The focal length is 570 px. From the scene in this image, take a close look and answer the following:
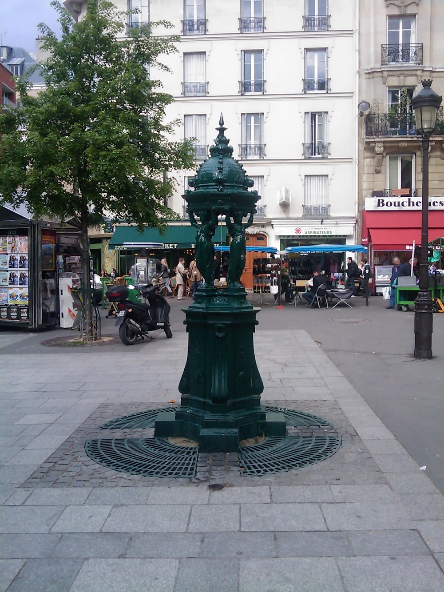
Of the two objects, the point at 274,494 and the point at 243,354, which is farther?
the point at 243,354

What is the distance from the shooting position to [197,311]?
506cm

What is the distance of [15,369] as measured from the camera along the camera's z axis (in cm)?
904

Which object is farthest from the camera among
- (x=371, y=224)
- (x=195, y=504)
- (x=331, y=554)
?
(x=371, y=224)

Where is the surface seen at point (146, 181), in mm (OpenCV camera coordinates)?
(-1515, -2284, 11484)

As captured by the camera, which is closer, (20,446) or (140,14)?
(20,446)

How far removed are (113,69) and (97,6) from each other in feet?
4.64

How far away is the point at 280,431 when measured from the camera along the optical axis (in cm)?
537

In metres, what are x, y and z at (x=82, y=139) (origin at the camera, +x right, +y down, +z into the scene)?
(-2.55, -2.86, 10.49)

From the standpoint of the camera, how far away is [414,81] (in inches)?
1045

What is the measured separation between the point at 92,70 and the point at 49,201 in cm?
267

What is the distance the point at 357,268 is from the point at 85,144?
12.4 m

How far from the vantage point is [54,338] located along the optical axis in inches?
494

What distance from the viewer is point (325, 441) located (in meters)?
5.25

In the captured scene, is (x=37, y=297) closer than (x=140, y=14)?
Yes

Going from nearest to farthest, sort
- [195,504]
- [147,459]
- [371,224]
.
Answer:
1. [195,504]
2. [147,459]
3. [371,224]

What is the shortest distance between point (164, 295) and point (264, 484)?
67.9 ft

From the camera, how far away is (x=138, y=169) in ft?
35.3

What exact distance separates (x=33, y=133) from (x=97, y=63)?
2.20 meters

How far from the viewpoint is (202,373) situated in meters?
5.20

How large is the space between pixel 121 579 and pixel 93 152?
8.57 meters

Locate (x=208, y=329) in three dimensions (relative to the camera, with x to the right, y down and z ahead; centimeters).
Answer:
(-12, 30, 511)

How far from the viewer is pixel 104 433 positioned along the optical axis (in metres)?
5.61
